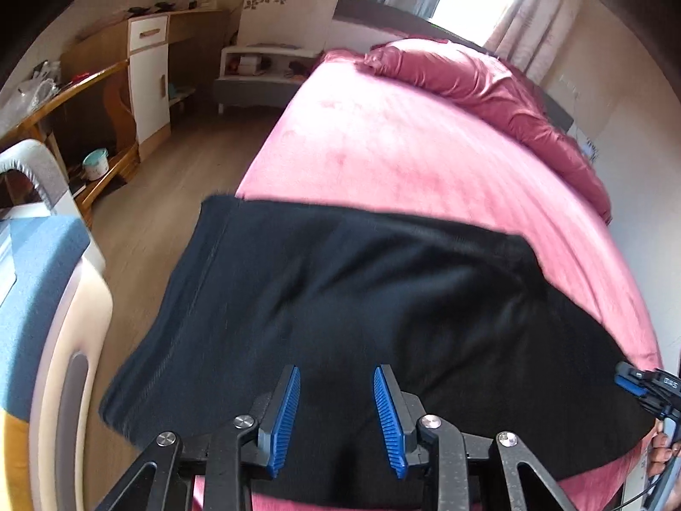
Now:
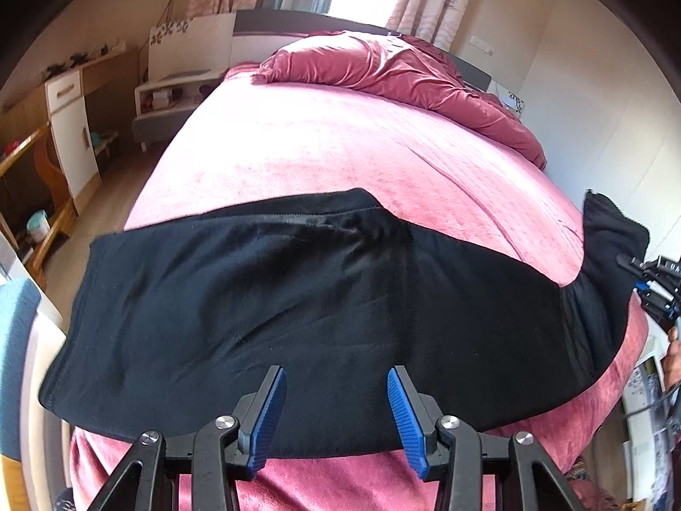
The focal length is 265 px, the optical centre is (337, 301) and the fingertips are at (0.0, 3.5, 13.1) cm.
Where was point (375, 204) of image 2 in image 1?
[532, 255]
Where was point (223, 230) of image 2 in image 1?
[412, 243]
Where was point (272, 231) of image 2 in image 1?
[462, 262]
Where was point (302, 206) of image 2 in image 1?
[481, 240]
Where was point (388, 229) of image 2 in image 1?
[538, 283]
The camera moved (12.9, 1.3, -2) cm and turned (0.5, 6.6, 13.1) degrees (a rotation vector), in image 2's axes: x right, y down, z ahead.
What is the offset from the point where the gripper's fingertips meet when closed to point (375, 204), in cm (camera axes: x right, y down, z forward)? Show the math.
In image 1: (532, 255)
Lens distortion: too large to triangulate
Depth ≈ 26.8 cm
Right of the camera ≈ 4.1 cm
Down from the camera ≈ -10.4 cm
Offset = (right, down, depth) − fingertips = (4.1, -10.4, 26.8) − (0.0, 3.5, 13.1) = (4.1, -13.9, 13.7) cm
Would the fingertips close on that exact spot? no
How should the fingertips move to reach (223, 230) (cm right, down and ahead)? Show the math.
In image 1: (412, 243)
Lens distortion: too large to triangulate
Depth ≈ 22.3 cm
Right of the camera ≈ -10.6 cm
Down from the camera ≈ -6.5 cm
Offset = (right, down, depth) − fingertips = (-10.6, -6.5, 22.3) − (0.0, 3.5, 13.1) = (-10.6, -10.0, 9.2) cm
Would the fingertips close on that exact spot? no
